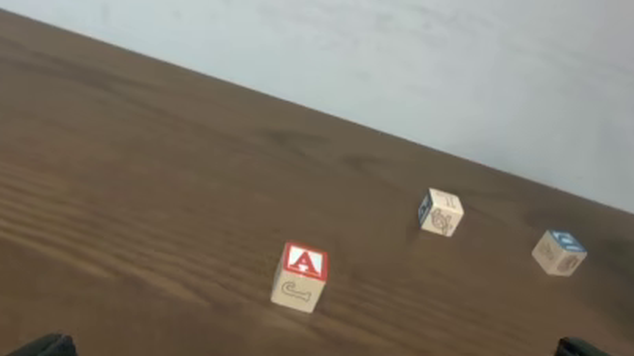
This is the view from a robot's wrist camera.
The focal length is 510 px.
Relative to the surface at (13, 205), how far back does the surface at (468, 122) sit? I need it in centimetres. -> 31.2cm
Find out if the surface at (362, 282) is farther than 80cm from the camera
(yes/no) -> no
Find the real distance, not the image one, between the surface at (197, 257) and the surface at (379, 208). I need it in centimetres. -> 19.2cm
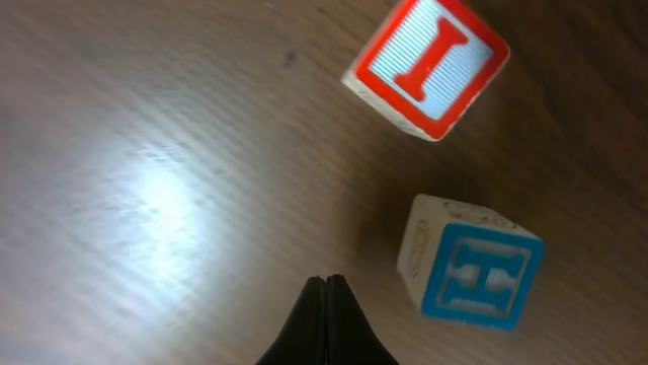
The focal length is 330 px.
Relative to the surface at (435, 80), how far back does the surface at (53, 171) sit? I need it in centimetres. -> 3.6cm
Find out if the surface at (125, 338) is farther than 30cm from the camera
(yes/no) -> no
Find the real distance, not the image one, between the surface at (435, 80) and the surface at (228, 166). I need it in centimetres. -> 7.4cm
